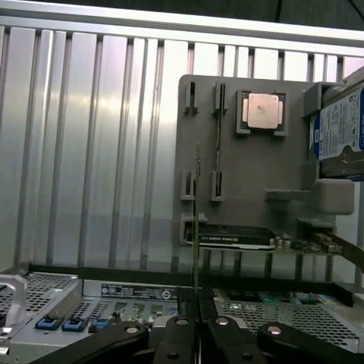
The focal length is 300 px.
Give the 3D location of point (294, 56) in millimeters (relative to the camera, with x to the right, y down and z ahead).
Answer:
(149, -166, 395)

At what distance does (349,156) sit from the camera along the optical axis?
29.0cm

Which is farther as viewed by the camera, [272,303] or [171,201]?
[171,201]

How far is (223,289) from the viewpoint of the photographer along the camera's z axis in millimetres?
359

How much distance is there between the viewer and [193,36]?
1.286 ft

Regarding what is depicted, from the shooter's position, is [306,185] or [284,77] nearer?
[306,185]

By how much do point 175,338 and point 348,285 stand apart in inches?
13.38

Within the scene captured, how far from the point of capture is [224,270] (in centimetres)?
37.9

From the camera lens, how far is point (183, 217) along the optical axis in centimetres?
34.1

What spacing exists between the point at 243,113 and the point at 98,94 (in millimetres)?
185

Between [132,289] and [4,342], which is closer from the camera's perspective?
[4,342]

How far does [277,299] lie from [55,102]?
0.361 meters

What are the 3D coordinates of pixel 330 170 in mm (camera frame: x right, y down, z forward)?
(161, -13, 324)

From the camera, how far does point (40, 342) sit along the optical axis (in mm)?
207

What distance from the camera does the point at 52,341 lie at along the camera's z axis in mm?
209

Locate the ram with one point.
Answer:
[196, 220]

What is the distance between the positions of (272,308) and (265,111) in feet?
0.745

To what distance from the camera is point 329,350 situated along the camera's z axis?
89 millimetres
